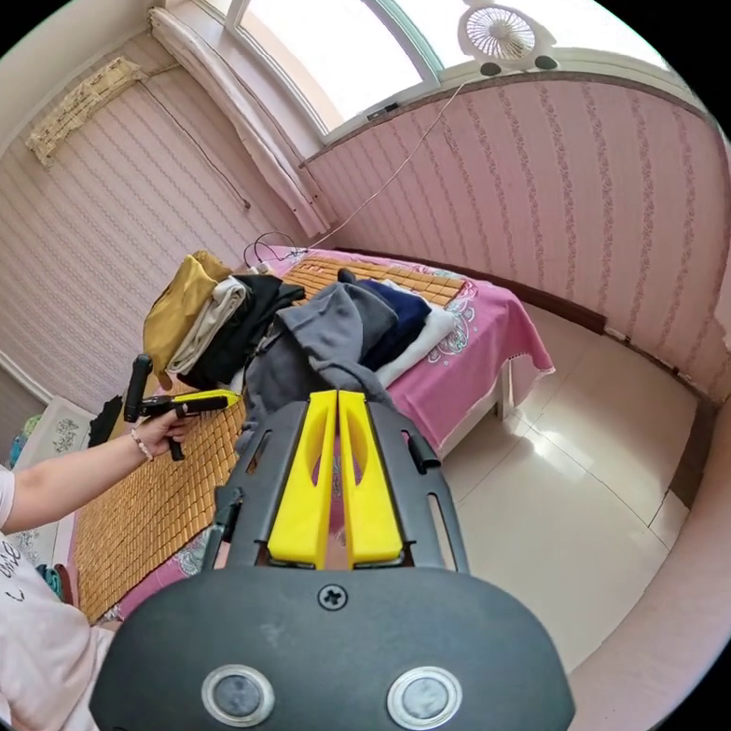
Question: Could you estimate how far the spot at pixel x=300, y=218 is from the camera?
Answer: Looks like 186.5 centimeters.

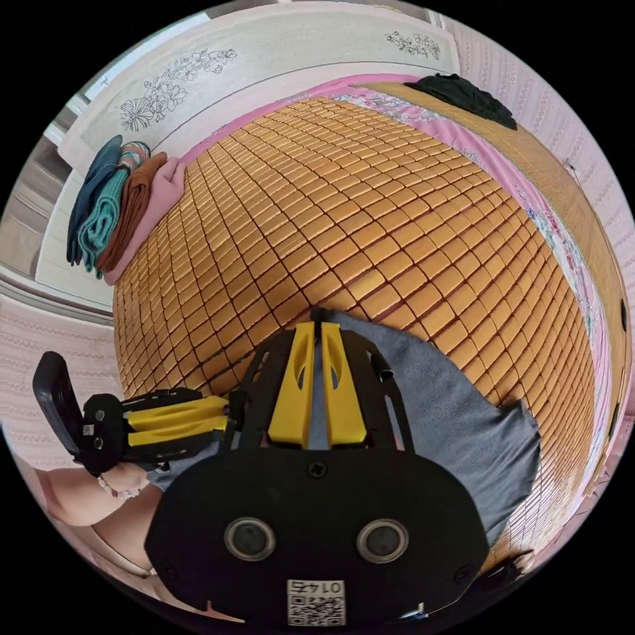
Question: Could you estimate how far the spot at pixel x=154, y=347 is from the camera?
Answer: Looks like 23.4 centimeters.

